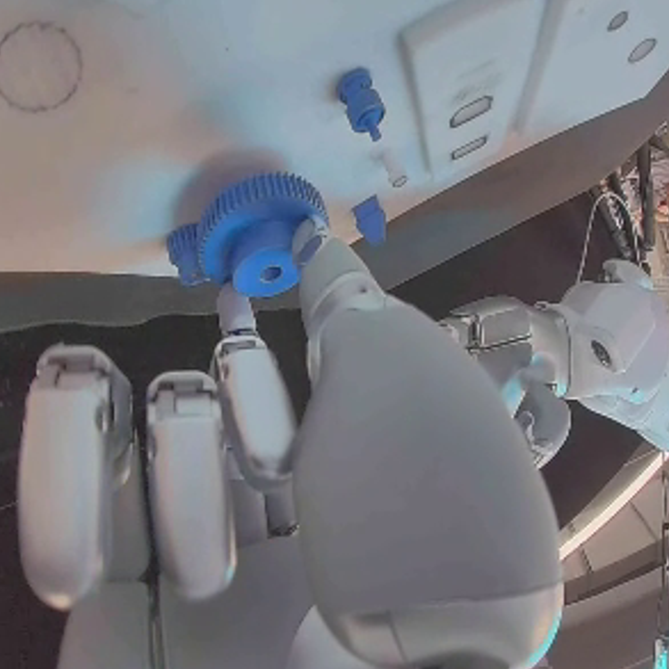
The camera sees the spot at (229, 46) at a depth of 7 centimeters.
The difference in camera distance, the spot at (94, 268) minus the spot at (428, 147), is -3 centimeters.
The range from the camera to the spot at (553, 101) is 14 centimeters.
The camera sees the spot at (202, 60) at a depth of 7 centimeters.
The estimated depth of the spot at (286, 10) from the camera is 7 centimeters.
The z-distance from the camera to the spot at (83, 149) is 7 centimeters.
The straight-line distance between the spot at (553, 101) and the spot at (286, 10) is 17 centimeters.
